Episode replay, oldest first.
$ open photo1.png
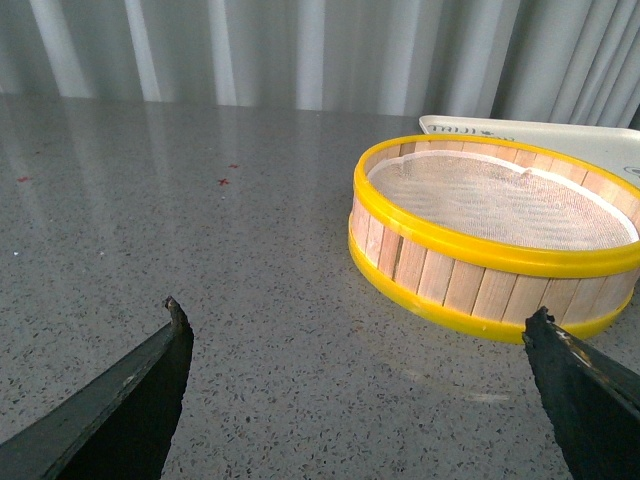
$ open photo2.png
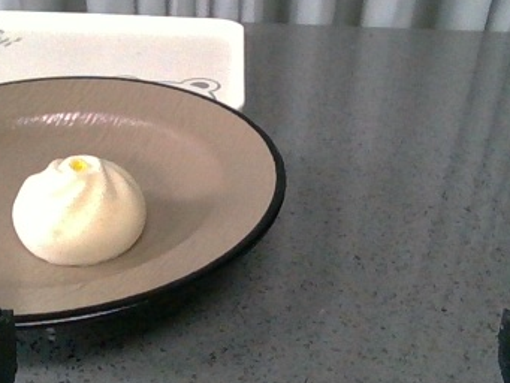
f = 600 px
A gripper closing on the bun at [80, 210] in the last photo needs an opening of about 0.058 metres.
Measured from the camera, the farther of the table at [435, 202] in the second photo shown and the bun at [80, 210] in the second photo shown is the table.
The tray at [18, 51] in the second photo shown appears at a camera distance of 0.598 metres.
